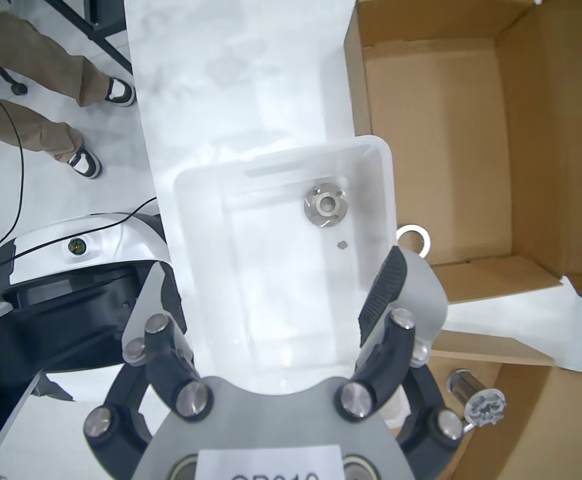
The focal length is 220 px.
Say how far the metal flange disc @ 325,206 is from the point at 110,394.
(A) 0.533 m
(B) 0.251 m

B

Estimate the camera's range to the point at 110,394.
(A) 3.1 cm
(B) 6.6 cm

B

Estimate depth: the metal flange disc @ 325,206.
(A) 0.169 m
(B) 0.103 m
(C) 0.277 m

C

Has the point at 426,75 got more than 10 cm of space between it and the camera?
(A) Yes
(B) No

A

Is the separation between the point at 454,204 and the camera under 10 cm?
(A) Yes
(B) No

B

